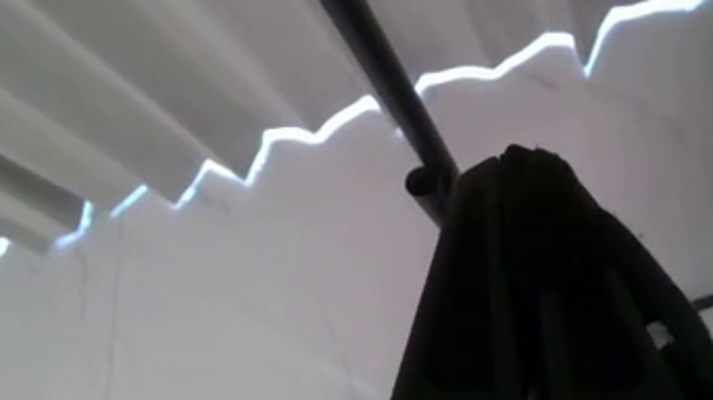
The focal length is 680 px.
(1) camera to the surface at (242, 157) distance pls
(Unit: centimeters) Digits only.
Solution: 151.8
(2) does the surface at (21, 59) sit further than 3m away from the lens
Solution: no
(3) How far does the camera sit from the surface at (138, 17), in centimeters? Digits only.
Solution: 120.6
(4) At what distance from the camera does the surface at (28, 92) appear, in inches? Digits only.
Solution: 49.8
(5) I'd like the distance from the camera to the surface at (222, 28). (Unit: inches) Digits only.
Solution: 51.0
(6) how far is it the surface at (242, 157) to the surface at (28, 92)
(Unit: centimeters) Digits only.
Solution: 42.4
